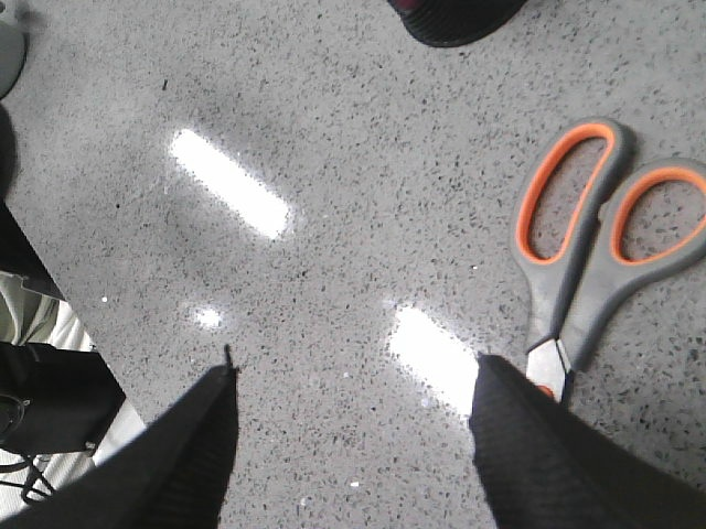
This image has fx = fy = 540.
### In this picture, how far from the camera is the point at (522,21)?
Around 274 mm

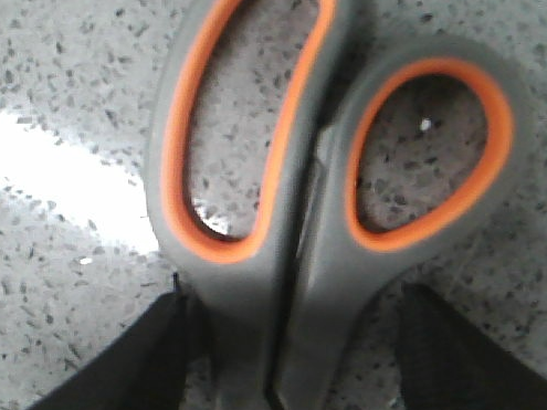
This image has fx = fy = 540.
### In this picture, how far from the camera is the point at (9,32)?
Around 119 mm

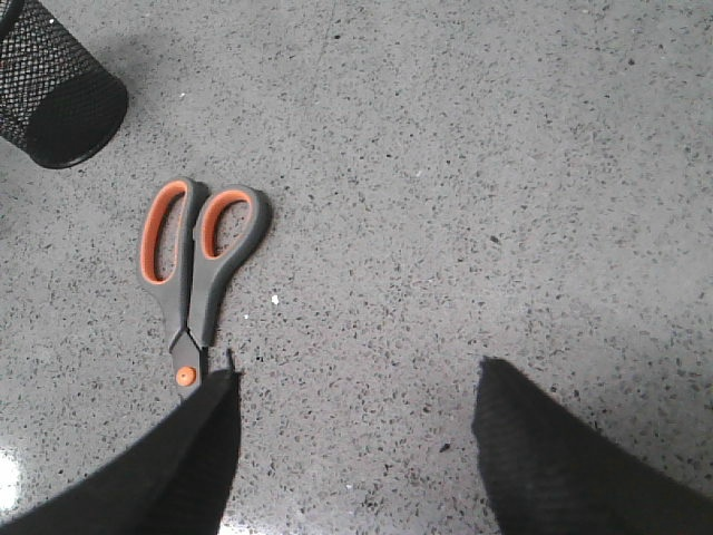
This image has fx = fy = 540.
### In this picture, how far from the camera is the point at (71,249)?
Around 342 mm

